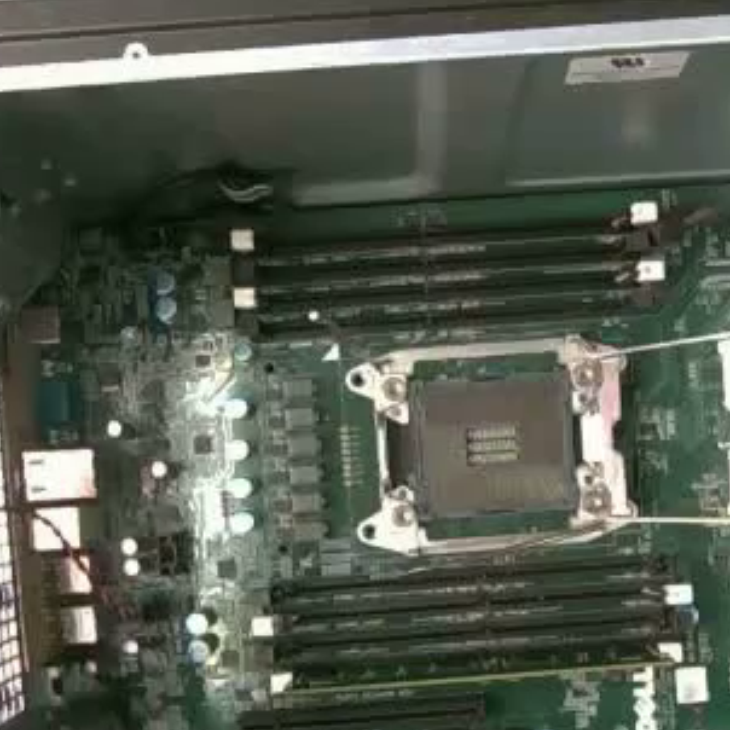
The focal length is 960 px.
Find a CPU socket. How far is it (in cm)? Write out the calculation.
Position in the image: (499, 453)
Edge pixels: (379, 455), (613, 437)
Size in the image = √((613 - 379)² + (455 - 437)²) = 235 px
Actual size ≈ 8.6 cm
Depth = focal length × actual size / size in the image = 960 × 8.6 / 235 = 35.1 cm
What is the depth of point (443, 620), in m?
0.353
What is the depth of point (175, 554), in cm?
34.3
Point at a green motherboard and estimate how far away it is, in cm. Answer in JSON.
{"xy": [680, 663], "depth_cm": 35.7}
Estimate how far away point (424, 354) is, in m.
0.353
